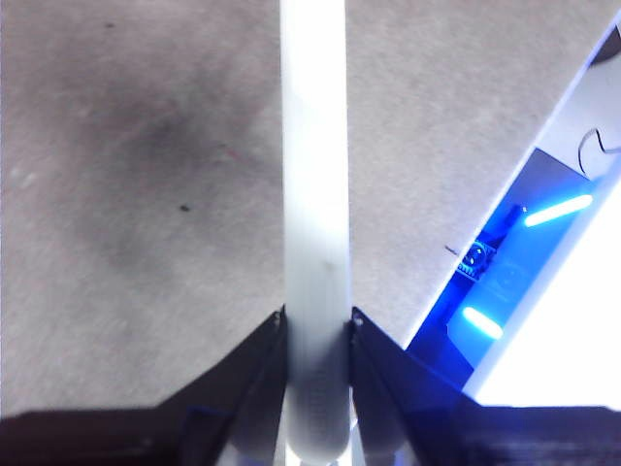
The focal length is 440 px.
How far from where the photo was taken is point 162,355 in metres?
0.259

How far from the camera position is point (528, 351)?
0.255 metres

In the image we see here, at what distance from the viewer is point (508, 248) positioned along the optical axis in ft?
2.721

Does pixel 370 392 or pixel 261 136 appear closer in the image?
pixel 370 392

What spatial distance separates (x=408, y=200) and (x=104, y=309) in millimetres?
190

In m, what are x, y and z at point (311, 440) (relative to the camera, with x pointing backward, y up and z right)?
(-0.113, -0.053, -0.002)

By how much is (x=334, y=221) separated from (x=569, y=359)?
213 millimetres

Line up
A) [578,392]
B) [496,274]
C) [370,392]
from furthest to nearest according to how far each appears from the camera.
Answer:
1. [496,274]
2. [578,392]
3. [370,392]

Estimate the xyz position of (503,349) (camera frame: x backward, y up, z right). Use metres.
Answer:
(-0.257, -0.068, 0.108)

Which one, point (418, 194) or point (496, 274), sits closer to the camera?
point (418, 194)

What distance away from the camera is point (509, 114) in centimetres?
25.7

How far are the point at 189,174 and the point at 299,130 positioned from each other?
0.166m

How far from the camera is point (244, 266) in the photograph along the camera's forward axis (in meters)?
0.259

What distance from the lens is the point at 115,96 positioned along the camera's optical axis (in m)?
0.266

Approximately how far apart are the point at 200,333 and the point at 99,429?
0.211 meters

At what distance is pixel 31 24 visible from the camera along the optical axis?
27.0cm

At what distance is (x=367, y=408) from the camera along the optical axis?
0.338 feet
